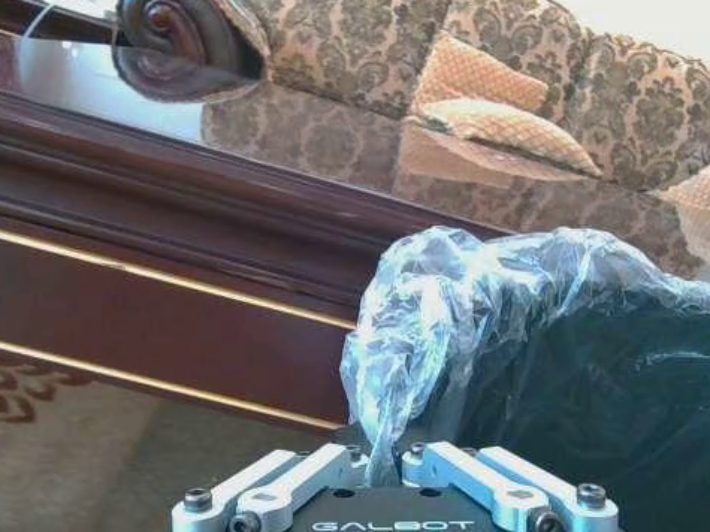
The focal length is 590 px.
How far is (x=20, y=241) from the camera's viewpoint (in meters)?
0.413

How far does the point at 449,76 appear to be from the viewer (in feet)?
6.309

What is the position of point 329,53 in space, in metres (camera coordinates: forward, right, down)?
(1.960, -0.084, -0.694)

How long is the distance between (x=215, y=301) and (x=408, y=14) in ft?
5.845

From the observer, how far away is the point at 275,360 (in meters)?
0.448

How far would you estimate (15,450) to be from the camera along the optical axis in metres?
0.740

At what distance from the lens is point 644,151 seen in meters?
2.032

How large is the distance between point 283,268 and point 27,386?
654mm

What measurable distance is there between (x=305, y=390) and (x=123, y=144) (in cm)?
22.3

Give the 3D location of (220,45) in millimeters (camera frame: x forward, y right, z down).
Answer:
(1464, -330, -539)

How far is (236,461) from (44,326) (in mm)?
488

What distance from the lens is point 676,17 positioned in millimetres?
2232

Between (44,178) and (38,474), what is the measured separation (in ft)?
1.623

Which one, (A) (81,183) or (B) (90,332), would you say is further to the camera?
(B) (90,332)

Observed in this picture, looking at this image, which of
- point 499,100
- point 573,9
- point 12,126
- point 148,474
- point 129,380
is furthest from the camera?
point 573,9

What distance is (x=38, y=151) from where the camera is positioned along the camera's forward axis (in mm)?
369

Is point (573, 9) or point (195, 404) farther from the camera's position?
point (573, 9)

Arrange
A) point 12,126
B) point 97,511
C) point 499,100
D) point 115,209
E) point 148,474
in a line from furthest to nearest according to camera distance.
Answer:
point 499,100
point 148,474
point 97,511
point 115,209
point 12,126

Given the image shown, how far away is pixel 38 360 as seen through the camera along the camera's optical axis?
44.3cm

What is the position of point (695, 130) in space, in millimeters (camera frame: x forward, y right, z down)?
(2017, 1145, -453)

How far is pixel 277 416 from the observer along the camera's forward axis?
463mm

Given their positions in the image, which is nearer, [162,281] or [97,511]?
[162,281]

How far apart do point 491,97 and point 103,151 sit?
1728 millimetres
